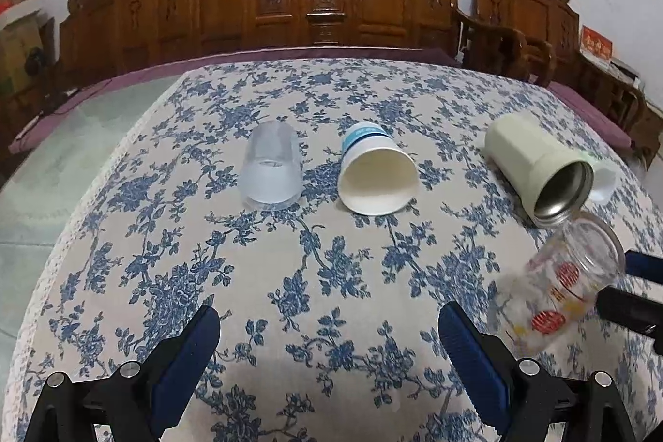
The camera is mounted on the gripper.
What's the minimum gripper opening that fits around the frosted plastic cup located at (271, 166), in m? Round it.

approx. 0.05 meters

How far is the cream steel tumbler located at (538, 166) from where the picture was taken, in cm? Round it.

approx. 23 centimeters

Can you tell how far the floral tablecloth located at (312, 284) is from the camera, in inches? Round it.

approx. 9 inches

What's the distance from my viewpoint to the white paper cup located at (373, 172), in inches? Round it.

approx. 10 inches

